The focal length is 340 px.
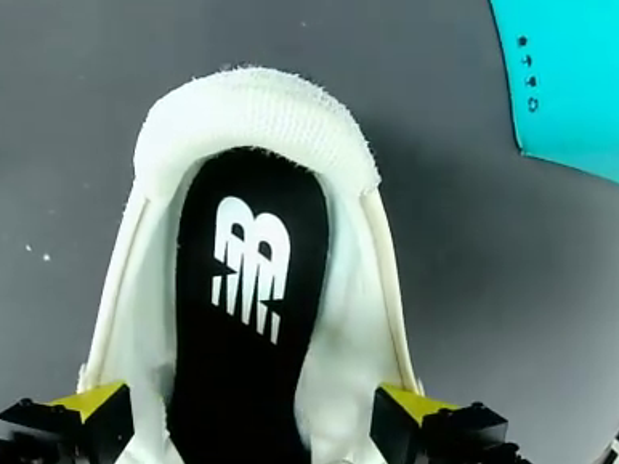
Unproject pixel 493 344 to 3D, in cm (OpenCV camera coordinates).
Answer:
(13.1, 7.3, 20.4)

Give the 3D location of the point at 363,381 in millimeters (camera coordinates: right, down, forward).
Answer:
(20, 51, 111)

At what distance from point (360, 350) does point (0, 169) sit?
220 millimetres

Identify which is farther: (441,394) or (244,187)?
(441,394)

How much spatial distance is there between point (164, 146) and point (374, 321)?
3.25 inches

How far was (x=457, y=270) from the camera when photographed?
19.1 centimetres

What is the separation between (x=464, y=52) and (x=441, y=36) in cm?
1.7

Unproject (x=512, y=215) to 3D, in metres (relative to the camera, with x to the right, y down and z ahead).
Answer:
(0.134, -0.014, 0.194)

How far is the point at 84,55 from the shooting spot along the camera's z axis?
0.469ft

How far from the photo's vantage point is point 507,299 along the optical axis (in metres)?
0.20

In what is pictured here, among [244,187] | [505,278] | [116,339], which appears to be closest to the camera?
[116,339]

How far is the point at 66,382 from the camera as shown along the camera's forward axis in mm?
160

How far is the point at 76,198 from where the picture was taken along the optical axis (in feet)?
0.50

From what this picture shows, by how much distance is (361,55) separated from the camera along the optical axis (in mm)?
168

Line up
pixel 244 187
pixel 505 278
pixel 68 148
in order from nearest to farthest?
pixel 244 187 < pixel 68 148 < pixel 505 278

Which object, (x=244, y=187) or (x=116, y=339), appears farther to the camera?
(x=244, y=187)

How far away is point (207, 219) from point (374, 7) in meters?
0.16

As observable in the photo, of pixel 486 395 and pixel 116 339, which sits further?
pixel 486 395

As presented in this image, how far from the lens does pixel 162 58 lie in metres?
0.15

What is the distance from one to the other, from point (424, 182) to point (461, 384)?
0.455 feet

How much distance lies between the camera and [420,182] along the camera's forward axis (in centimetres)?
18.1

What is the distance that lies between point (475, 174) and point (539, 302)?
112 millimetres

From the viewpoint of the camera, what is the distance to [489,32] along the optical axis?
0.18 meters
